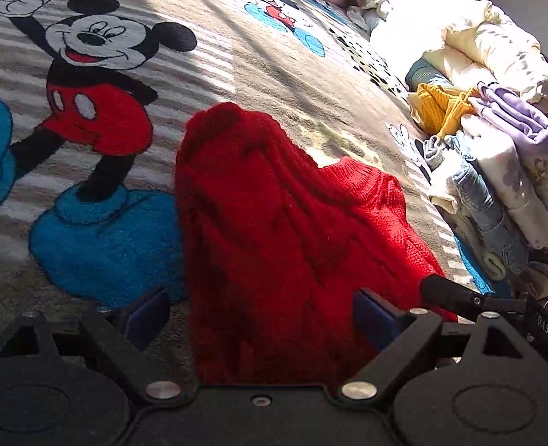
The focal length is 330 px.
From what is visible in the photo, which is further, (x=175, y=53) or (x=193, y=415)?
(x=175, y=53)

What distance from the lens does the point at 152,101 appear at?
244mm

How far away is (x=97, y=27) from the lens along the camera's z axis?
0.836 ft

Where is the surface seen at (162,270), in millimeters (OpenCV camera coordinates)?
(-61, 26, 174)

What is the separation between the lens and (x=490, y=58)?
68.3 centimetres

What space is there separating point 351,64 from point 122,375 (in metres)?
0.742

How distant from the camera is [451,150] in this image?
554mm

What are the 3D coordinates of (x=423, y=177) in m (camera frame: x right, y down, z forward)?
(0.255, -0.076, 0.519)

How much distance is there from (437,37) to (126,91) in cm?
95.8

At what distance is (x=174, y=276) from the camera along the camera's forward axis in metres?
0.176

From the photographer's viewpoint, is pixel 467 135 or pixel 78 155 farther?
pixel 467 135

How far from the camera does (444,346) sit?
0.272 feet

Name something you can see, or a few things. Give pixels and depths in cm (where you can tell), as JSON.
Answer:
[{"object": "cartoon-mouse blanket", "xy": [91, 76], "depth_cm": 21.7}, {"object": "red knitted sweater", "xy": [273, 219]}]

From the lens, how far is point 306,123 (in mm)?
367

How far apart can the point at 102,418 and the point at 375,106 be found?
618 millimetres

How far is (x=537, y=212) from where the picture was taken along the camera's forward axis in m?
0.421
